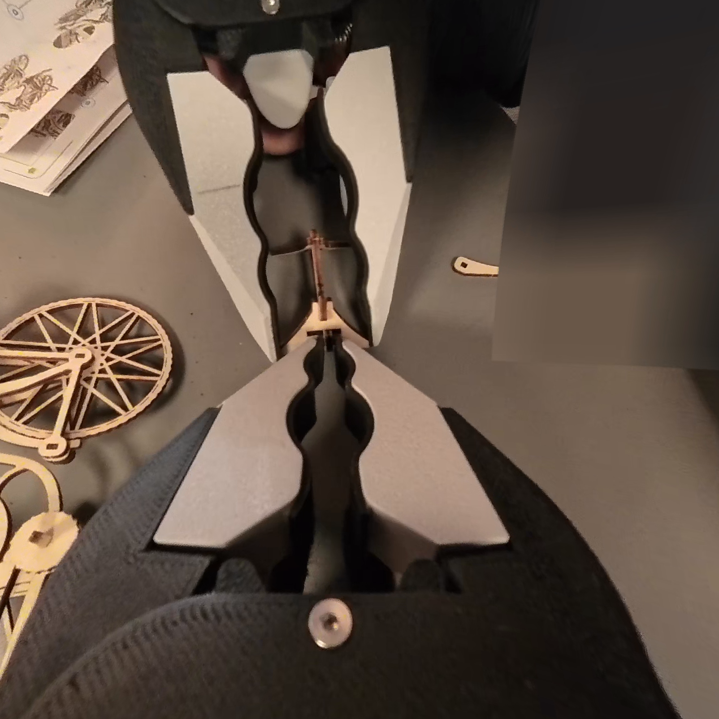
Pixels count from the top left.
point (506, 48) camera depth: 22.6 centimetres
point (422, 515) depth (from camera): 6.9 centimetres
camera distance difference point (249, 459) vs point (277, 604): 2.8 centimetres
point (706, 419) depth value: 17.3 centimetres
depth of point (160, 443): 14.0 centimetres
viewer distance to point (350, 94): 12.7 centimetres
